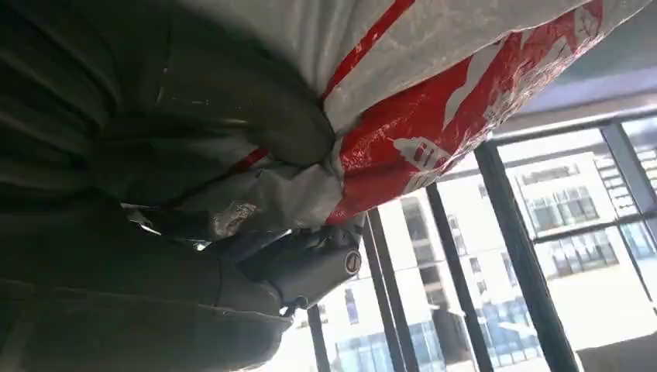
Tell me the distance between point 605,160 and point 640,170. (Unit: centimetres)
27 cm

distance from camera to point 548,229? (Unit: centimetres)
296 cm

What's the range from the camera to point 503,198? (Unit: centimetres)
294 cm

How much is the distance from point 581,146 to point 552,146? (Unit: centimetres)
26 cm

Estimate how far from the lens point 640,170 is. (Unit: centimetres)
300 cm

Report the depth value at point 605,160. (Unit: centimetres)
309 cm

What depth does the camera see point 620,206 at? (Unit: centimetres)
298 cm

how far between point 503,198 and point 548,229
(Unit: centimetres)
50 cm

